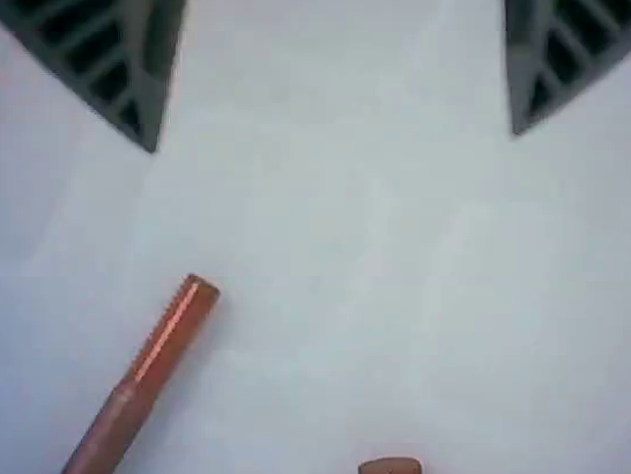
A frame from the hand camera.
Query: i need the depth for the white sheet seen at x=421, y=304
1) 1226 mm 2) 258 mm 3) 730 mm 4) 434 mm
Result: 2)
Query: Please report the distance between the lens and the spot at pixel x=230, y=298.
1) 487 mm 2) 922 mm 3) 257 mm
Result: 3)
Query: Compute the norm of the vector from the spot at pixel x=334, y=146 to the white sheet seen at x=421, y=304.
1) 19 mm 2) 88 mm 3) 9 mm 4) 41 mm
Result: 2)
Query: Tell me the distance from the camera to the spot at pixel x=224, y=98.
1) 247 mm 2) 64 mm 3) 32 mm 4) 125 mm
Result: 1)
